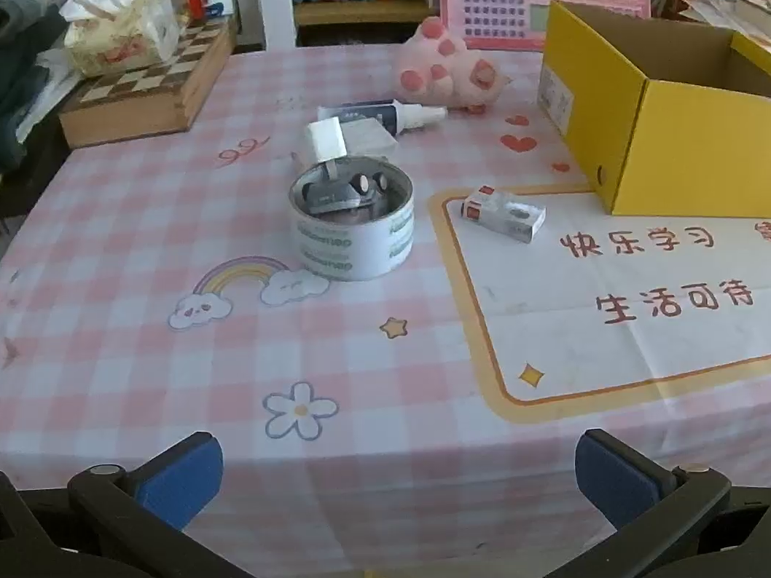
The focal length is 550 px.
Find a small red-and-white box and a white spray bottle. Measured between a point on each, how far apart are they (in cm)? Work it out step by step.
Small red-and-white box: at (503, 214), depth ≈ 37.9 cm
White spray bottle: at (411, 117), depth ≈ 47.1 cm
Difference across the image ≈ 12.2 cm
Depth difference = 47.1 - 37.9 = 9.2 cm
Straight-line distance = √(difference across the image² + depth difference²) = √(12.2² + 9.2²) = 15.3 cm
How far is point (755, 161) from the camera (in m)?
0.37
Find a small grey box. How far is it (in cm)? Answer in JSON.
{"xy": [365, 139], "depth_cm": 43.3}
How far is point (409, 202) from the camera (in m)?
0.34
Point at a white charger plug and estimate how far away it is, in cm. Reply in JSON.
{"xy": [327, 139], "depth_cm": 35.7}
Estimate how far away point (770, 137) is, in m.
0.35
